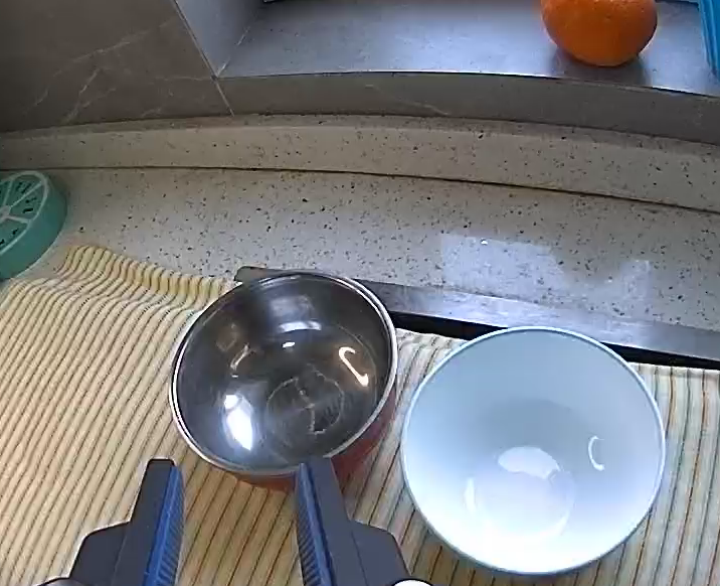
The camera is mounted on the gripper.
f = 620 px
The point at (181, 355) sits 30.2 centimeters from the camera.
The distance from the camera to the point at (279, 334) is 32.7 centimeters.
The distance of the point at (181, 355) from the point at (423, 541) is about 15.1 centimeters.
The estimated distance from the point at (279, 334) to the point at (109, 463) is 13.0 centimeters.
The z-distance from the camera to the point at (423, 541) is 27.8 centimeters.
